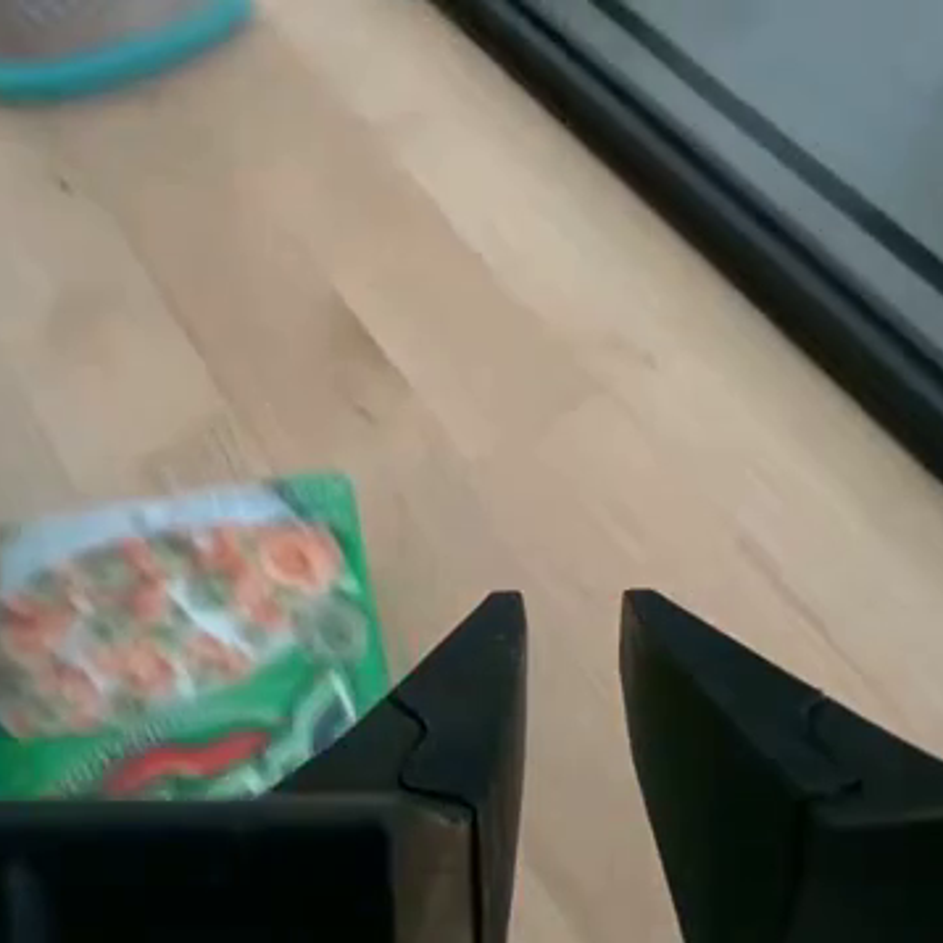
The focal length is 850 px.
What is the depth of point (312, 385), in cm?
24.6
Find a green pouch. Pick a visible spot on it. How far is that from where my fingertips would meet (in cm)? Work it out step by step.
Where the fingertips would meet: pixel (568, 622), depth ≈ 10.9 cm
Green pouch: pixel (180, 633), depth ≈ 16.1 cm
Ahead = object depth - fingertip depth = 16.1 - 10.9 = 5.2 cm
Right of the fingertips ≈ -6.9 cm
Down from the fingertips ≈ 1.1 cm
Distance = sqrt(ahead^2 + right^2 + down^2) = sqrt(5.2^2 + (-6.9)^2 + 1.1^2) = 8.7 cm
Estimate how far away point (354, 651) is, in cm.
16.2
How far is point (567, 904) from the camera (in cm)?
17.9
